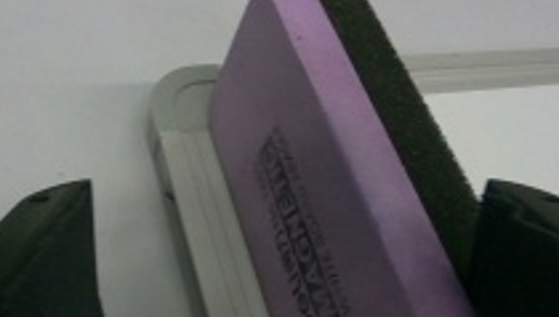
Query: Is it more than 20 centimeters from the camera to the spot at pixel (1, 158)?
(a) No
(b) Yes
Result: (a)
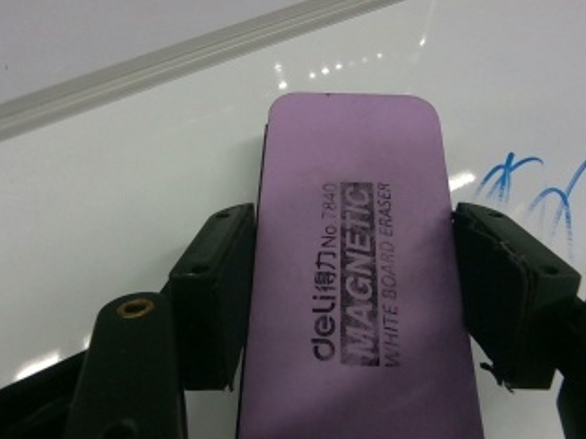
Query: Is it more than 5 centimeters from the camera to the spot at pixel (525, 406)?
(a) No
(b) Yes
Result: (b)
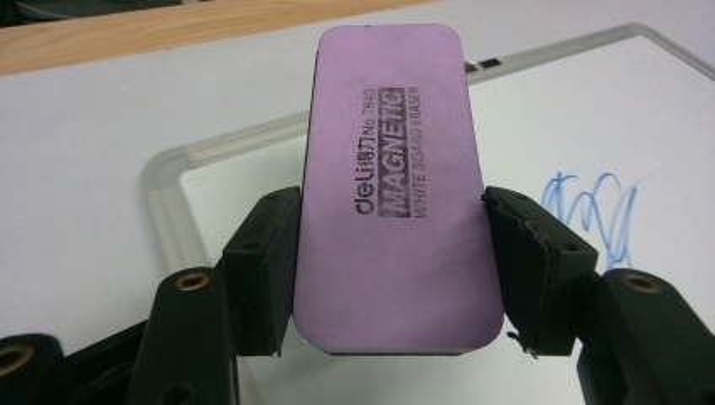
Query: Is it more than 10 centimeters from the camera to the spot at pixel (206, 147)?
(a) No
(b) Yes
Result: (b)
